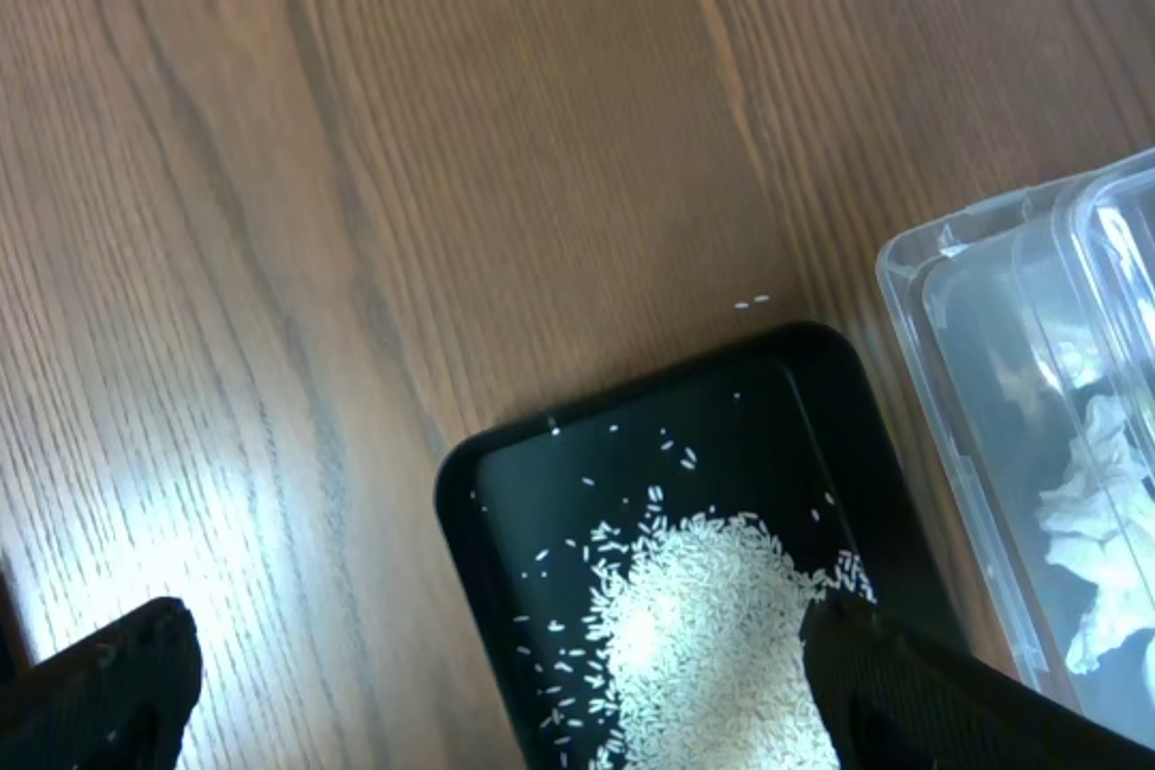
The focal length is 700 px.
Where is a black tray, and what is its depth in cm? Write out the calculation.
Pixel: (495, 503)
Edge pixels: (489, 661), (915, 510)
Size in pixels = √((915 − 489)² + (661 − 510)²) = 452 px
True size ≈ 19.2 cm
Distance from the camera = focal length × true size ÷ size in pixels = 700 × 19.2 ÷ 452 = 29.7 cm
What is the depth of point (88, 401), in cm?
30.8
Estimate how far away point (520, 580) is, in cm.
31.1
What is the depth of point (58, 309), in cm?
31.0
